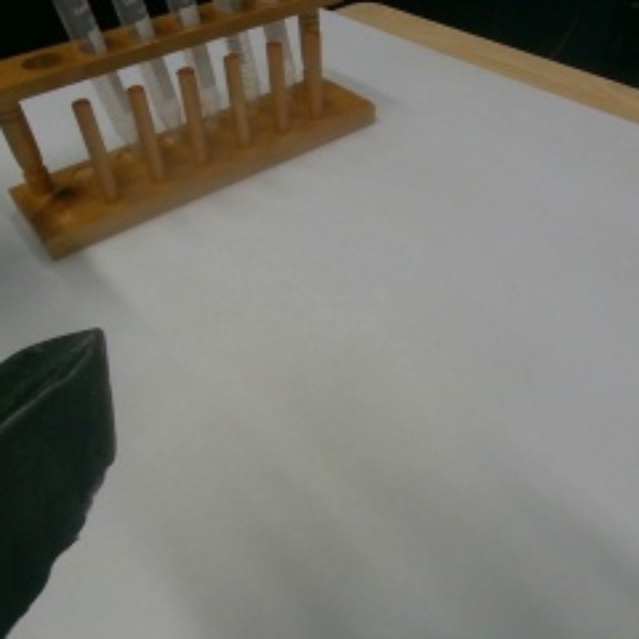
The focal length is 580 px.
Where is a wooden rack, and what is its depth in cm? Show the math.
Pixel: (86, 201)
Endpoints: (17, 162), (320, 36)
Size in the image = sqrt((320 - 17)^2 + (162 - 36)^2) = 328 px
Real size: about 20.7 cm
Distance from the camera = focal length * real size / size in the image = 580 * 20.7 / 328 = 36.6 cm
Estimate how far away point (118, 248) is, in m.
0.329
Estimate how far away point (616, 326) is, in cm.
27.4
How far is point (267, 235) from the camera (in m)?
0.334
